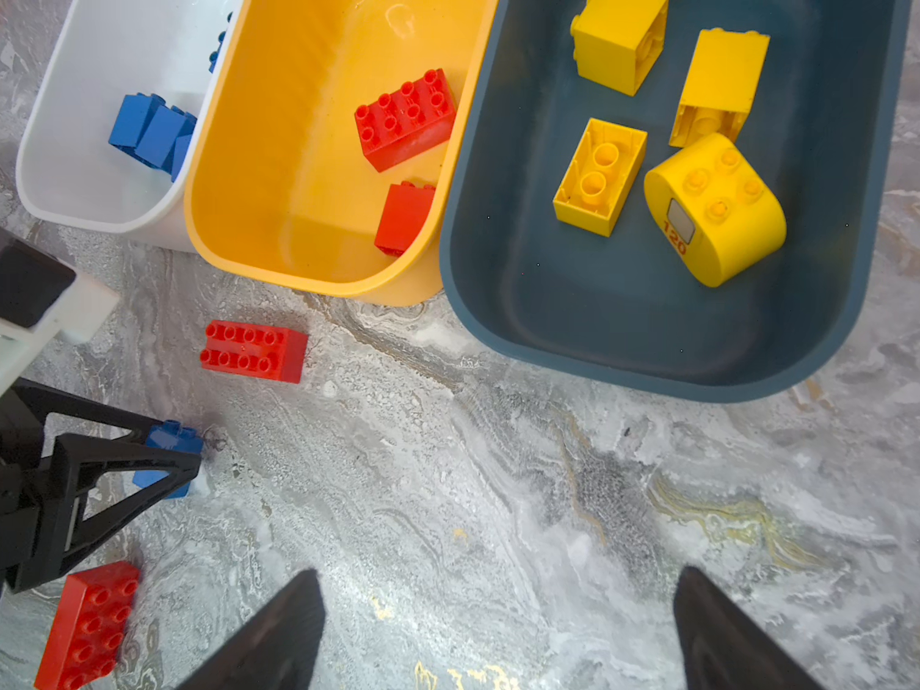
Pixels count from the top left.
[request] Report the horizontal and vertical correction that brings the gripper in line with the yellow-orange tub located at (285,190). Use millimeters.
[reply] 143 millimetres to the left and 55 millimetres up.
[request] depth of the white tub located at (96,62)
Use millimeters.
[reply] It's roughly 307 millimetres from the lens.
[request] How much distance separates the camera from the dark teal tub located at (602,319)? Use millimeters.
[reply] The camera is 225 millimetres from the dark teal tub located at (602,319).
[request] Measure the sideways offset of the dark teal tub located at (602,319) from the jaws. Use millimeters.
[reply] Best guess: 62 millimetres to the right.
[request] Work out whether, in its camera frame, the gripper shifts up or down to point straight at the white tub located at (96,62).
[reply] Go up to aim at the white tub located at (96,62).
[request] What depth would a depth sensor at the camera report for the yellow-orange tub located at (285,190)? Use millimeters.
[reply] The camera is 288 millimetres from the yellow-orange tub located at (285,190).
[request] how much to nudge the hand left or right for the white tub located at (96,62)
Use millimeters.
[reply] Around 294 millimetres to the left.
